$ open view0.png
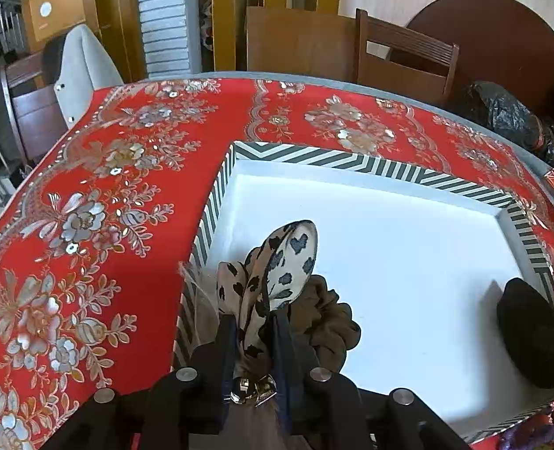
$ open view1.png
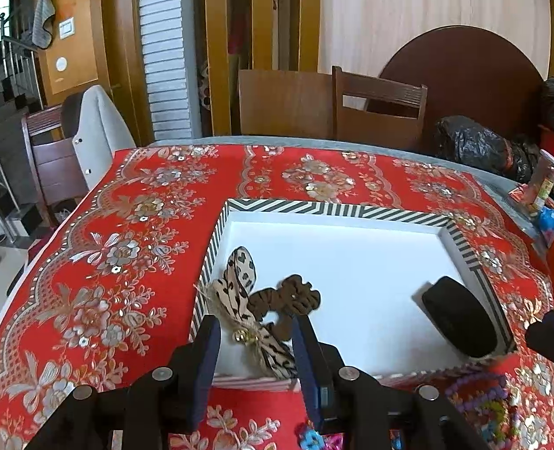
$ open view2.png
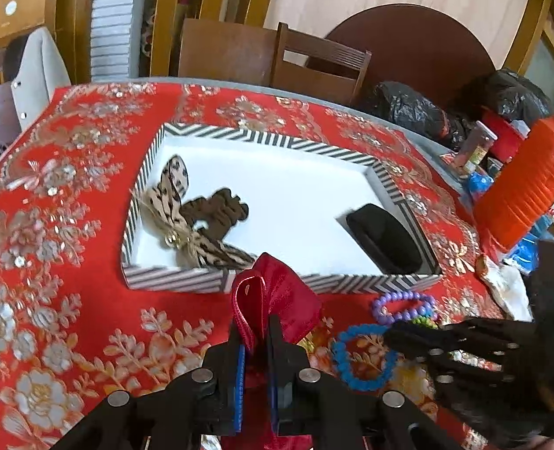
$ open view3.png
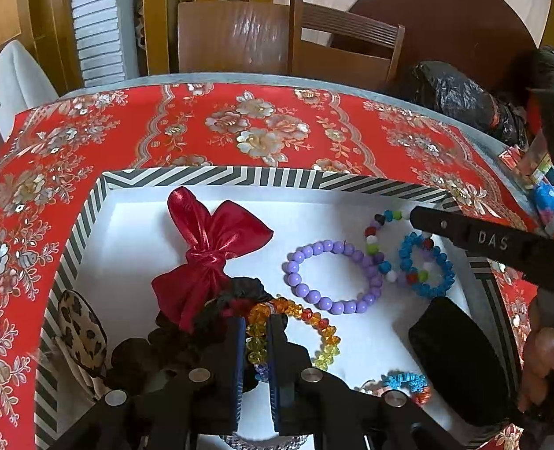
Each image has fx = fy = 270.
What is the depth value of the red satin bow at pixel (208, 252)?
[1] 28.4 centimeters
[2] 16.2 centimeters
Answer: 2
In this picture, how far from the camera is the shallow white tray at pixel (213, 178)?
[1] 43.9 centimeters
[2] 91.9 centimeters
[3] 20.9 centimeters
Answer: 3
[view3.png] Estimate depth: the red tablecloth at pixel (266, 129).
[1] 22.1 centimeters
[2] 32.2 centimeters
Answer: 2
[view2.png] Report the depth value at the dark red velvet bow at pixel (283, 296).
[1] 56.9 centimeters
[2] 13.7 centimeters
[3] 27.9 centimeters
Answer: 2
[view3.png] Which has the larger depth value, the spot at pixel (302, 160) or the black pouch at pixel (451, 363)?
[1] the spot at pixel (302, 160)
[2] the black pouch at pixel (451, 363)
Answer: 1
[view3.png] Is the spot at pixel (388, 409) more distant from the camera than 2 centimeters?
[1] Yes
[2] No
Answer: 1
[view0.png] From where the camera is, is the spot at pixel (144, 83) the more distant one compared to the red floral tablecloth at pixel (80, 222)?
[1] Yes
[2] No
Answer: 1
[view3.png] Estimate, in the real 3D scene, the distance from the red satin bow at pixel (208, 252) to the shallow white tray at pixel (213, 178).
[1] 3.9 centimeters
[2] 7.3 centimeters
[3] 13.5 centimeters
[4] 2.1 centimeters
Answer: 2
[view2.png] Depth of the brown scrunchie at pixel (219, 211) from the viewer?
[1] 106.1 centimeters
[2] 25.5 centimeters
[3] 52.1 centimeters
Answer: 2
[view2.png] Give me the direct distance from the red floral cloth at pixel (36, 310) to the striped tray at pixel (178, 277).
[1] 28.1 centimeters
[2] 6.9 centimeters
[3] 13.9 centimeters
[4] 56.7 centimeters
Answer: 3
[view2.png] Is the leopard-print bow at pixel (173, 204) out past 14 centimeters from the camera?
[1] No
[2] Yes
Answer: 2
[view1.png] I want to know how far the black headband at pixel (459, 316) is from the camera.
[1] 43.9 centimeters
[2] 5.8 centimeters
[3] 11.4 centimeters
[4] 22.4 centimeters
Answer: 4
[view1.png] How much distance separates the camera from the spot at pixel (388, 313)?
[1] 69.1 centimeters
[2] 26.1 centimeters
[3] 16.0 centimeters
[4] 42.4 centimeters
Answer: 2
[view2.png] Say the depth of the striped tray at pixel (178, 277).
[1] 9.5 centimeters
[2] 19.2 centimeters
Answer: 2
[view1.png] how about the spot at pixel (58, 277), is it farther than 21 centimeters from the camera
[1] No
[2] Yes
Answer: 2
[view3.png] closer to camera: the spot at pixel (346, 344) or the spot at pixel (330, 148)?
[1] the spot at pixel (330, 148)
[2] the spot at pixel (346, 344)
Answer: 2
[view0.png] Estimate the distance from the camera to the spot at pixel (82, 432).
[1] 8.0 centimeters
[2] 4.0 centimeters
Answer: 2
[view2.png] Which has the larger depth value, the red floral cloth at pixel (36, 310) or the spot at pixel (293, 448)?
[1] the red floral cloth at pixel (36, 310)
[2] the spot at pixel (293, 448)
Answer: 1
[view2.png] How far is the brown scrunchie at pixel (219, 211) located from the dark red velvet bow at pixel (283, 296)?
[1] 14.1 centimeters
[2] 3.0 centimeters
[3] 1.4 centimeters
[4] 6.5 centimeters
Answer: 1
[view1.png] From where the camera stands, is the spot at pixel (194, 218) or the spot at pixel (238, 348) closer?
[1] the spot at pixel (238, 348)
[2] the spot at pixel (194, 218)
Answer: 1
